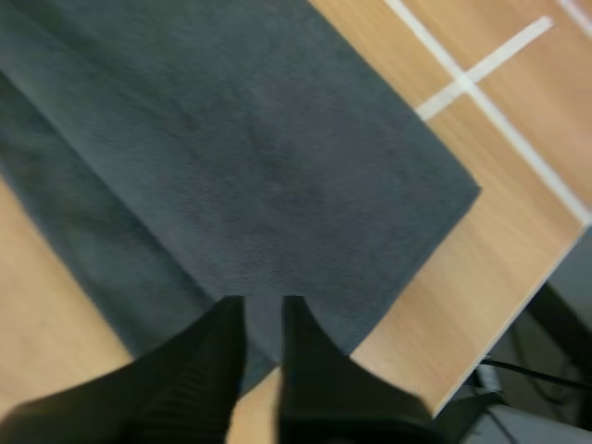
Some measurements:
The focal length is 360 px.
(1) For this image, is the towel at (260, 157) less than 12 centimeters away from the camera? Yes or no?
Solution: no
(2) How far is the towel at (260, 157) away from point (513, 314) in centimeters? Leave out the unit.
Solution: 19.6
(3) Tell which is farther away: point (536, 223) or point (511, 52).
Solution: point (511, 52)
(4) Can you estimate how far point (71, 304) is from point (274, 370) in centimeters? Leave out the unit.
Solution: 10.9
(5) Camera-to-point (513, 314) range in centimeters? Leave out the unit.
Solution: 23.8
